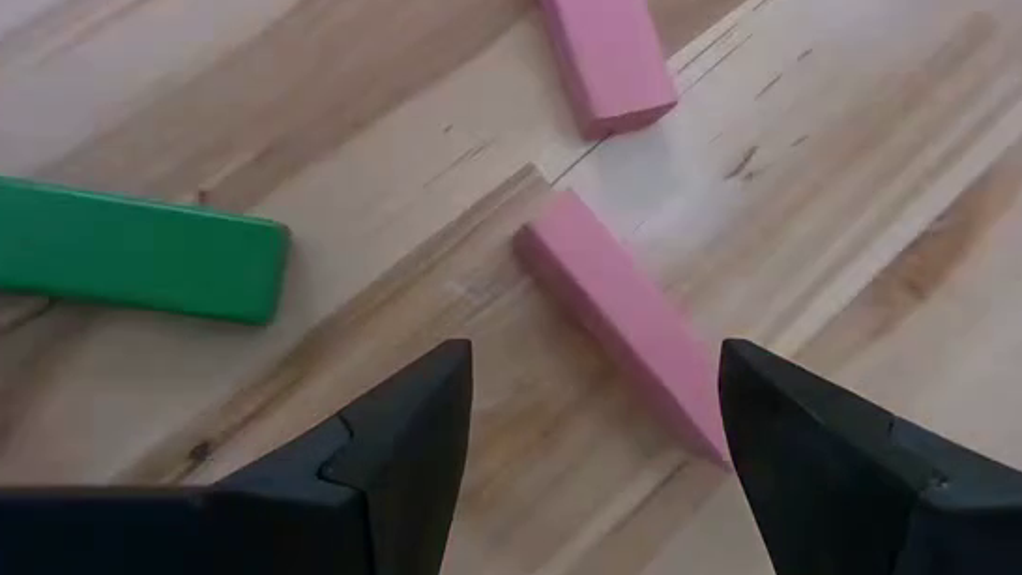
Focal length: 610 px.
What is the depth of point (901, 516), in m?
0.061
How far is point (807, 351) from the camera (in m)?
0.178
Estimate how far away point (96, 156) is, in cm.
14.4
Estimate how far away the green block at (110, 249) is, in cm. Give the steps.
Actual size ≈ 2.4 cm
Edge pixels: (103, 304), (119, 195)
Size in pixels = √((119 − 103)² + (304 − 195)²) = 110 px
Depth = focal length × actual size ÷ size in pixels = 610 × 2.4 ÷ 110 = 13.3 cm
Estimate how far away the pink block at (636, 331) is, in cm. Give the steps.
Actual size ≈ 2.1 cm
Edge pixels: (609, 355), (671, 303)
Size in pixels = √((671 − 609)² + (355 − 303)²) = 81 px
Depth = focal length × actual size ÷ size in pixels = 610 × 2.1 ÷ 81 = 15.8 cm
